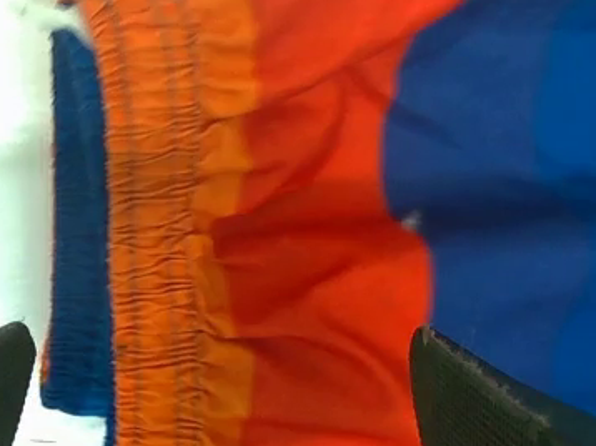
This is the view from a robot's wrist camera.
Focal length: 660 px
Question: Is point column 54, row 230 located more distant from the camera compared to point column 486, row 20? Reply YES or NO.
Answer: NO

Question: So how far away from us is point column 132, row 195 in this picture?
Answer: 190 mm

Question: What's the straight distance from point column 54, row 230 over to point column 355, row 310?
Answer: 105 mm

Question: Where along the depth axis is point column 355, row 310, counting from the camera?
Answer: 224 mm

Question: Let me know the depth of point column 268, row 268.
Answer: 219 mm

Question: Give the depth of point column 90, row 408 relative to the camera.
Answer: 218 mm

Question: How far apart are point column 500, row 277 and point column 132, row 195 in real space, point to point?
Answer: 144 mm

